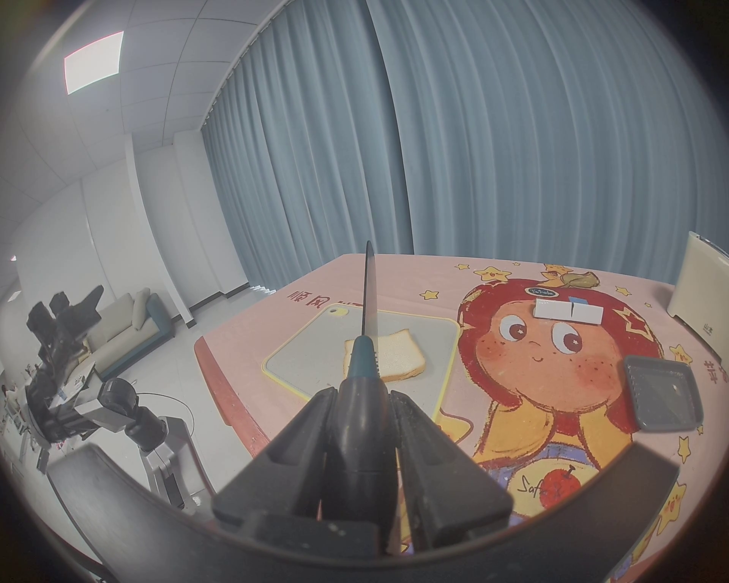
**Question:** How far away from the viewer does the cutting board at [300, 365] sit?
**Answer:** 10.4 inches or so.

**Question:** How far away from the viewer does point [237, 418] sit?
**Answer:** 7.6 inches or so.

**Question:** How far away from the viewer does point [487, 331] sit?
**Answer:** 10.0 inches or so.

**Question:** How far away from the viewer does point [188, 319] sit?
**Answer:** 80.1 inches or so.

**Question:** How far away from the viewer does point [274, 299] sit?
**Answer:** 19.7 inches or so.

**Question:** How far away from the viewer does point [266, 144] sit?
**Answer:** 52.0 inches or so.

